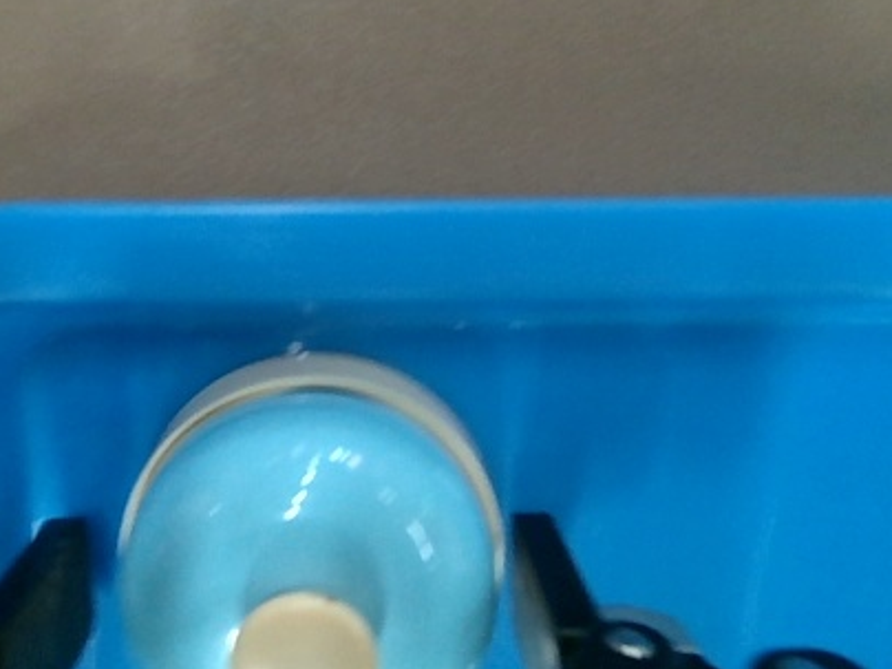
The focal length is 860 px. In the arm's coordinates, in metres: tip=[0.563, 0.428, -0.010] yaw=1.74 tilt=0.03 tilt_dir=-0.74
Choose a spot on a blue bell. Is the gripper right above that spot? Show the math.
Blue bell: pixel (308, 568)
Spot straight below the gripper: (299, 541)
Gap right in the picture ≈ 0.005 m
Gap up in the picture ≈ 0.019 m, ignoring height (the point only appears below the landing spot because of the viewpoint)
Picture right, in the arm's axes = (cos(yaw), sin(yaw)) = (cos(1.74), sin(1.74)) = (-0.168, 0.986)
Picture up, in the arm's axes = (-sin(yaw), cos(yaw)) = (-0.986, -0.168)
Move = gap right * picture right + gap up * picture up = 0.005 * (-0.168, 0.986) + 0.019 * (-0.986, -0.168) = (-0.020, 0.002) m
Goal = tip + move = (0.563, 0.428) + (-0.020, 0.002) = (0.543, 0.430) m
Distance to move = sqrt((-0.020)^2 + 0.002^2) = 0.02010 m
Lined up (within 0.02 m)? 0.02010 >= 0.02, so no
